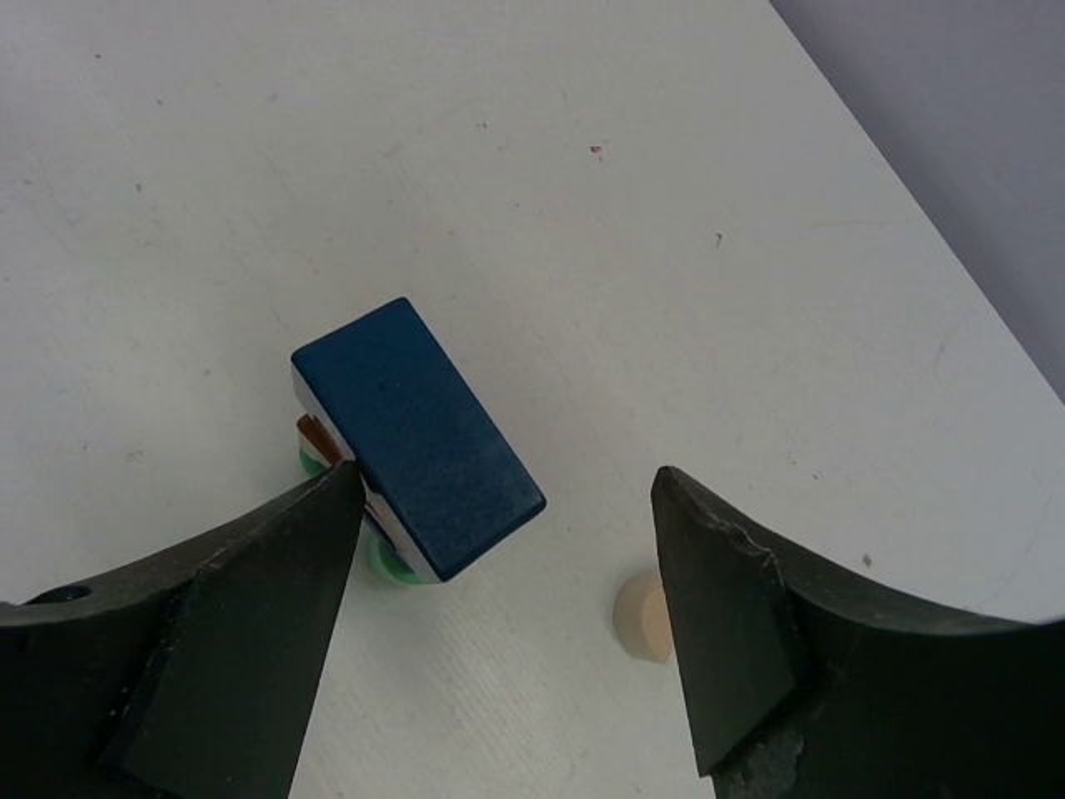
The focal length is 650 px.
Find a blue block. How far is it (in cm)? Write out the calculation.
Position in the image: (450, 483)
Opposite edges: (336, 331), (488, 548)
Span in pixels = √((488 - 336)² + (548 - 331)²) = 265 px
Real span ≈ 5.7 cm
Distance from the camera = focal length · real span / span in pixels = 650 · 5.7 / 265 = 14.0 cm
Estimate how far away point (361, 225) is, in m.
0.327
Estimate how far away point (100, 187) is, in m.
0.293
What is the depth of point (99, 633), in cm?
6.2
